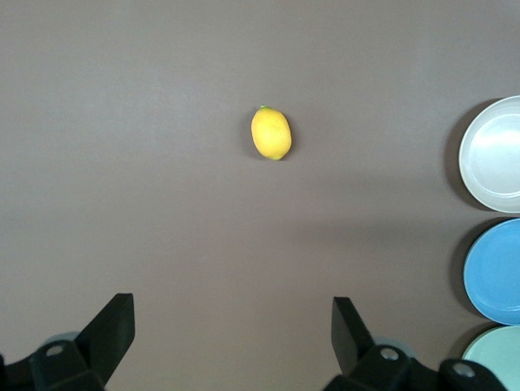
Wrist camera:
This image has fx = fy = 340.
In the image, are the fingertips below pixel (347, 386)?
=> No.
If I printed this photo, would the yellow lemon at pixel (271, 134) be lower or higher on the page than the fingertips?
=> Higher.
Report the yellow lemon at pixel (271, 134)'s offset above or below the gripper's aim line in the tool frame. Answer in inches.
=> 4.3 inches up.
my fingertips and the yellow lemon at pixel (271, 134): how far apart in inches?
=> Around 15.8 inches.
